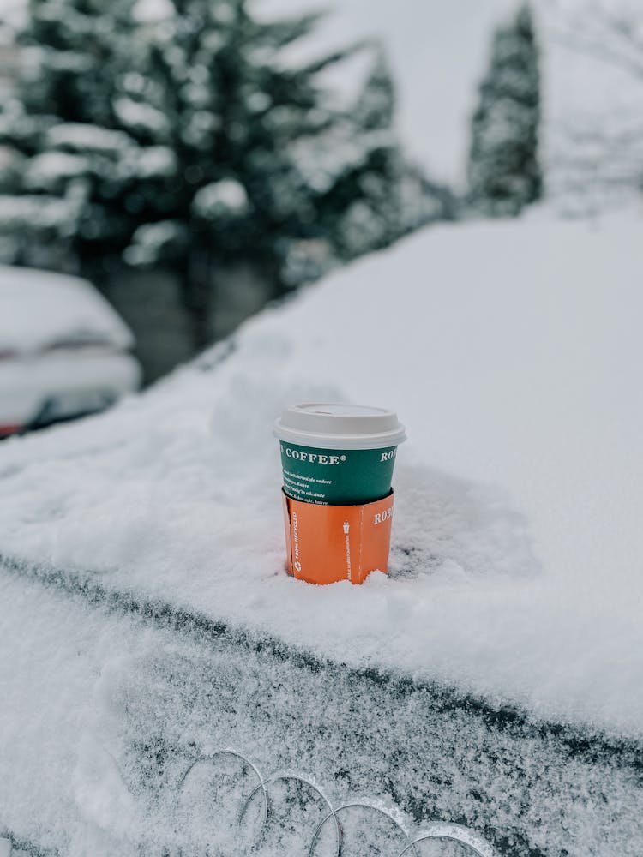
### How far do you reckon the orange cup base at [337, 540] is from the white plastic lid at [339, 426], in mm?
Around 78 mm.

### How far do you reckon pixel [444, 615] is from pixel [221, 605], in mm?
Around 154 mm.

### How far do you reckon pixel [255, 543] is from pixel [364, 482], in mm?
Around 119 mm.

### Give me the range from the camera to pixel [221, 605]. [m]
Around 0.485 m.

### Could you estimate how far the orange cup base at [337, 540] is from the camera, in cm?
Around 47.3 cm.

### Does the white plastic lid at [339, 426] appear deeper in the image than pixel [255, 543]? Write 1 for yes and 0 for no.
0

